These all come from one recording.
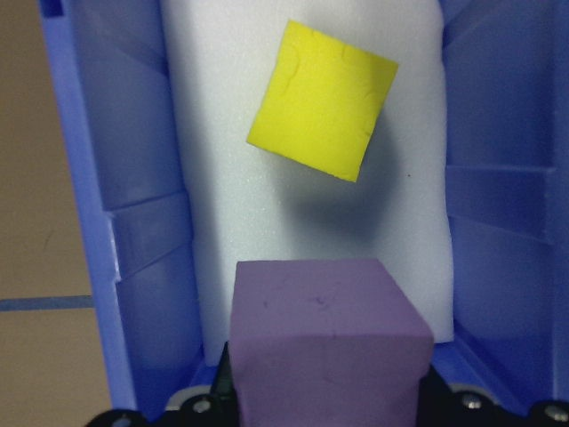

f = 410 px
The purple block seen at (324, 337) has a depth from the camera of 123 mm.
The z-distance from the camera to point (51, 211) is 314 mm.
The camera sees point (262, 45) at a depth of 258 mm.
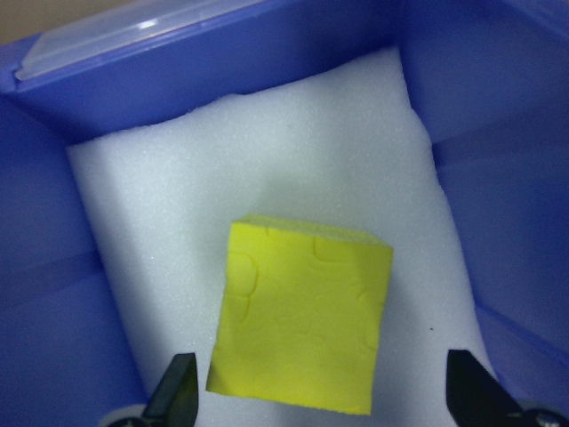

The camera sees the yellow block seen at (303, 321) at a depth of 156 mm.
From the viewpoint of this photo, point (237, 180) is 216 mm away.
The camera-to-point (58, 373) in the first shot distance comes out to 333 mm.
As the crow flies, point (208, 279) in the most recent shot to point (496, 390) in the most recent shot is 144 mm.
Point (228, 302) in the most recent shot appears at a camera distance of 156 mm.
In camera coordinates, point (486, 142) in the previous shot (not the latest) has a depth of 215 mm.
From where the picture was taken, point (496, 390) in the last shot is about 115 mm away.
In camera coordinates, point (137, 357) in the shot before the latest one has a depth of 191 mm.
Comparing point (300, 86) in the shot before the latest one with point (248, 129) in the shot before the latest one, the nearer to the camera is point (300, 86) in the shot before the latest one.
